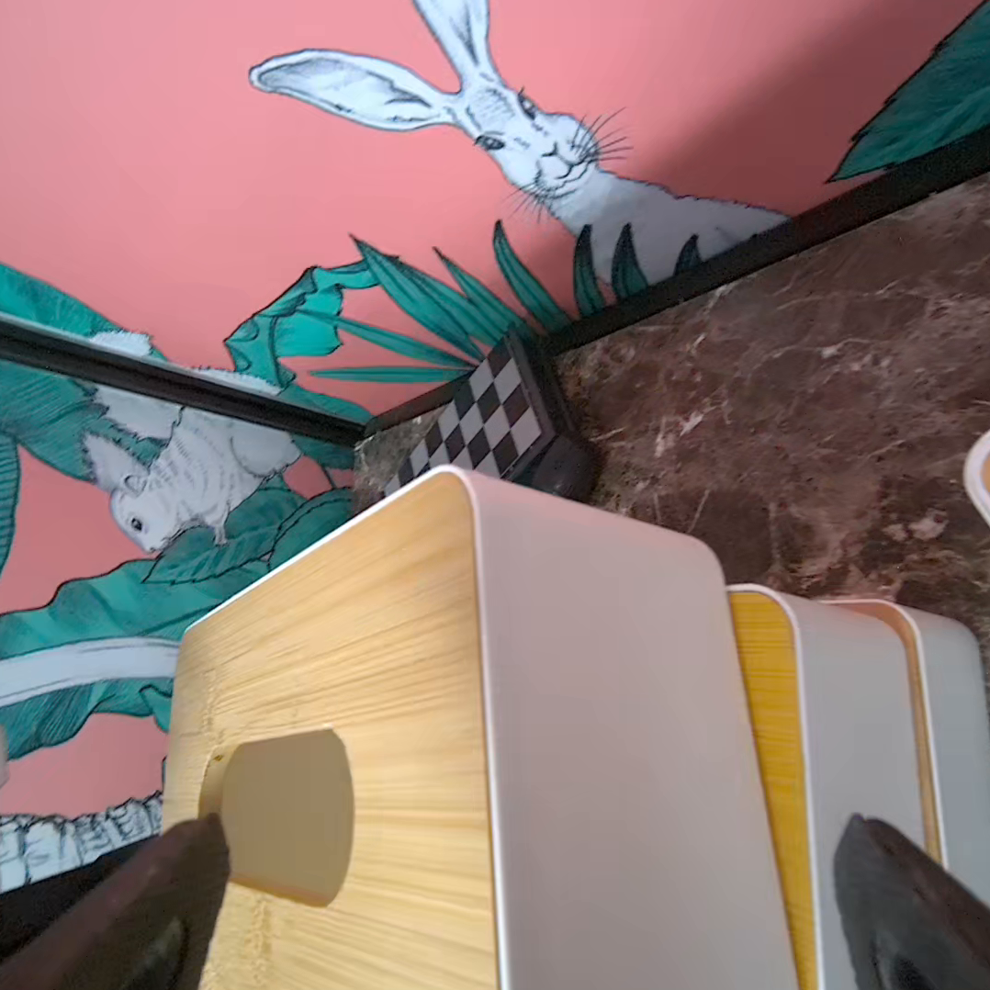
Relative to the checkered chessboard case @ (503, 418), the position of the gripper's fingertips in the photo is lower.
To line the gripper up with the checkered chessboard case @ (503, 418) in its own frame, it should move 1 inch left and 4 inches down.
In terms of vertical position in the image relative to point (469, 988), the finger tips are further up.
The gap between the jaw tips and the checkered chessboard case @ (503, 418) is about 17 inches.
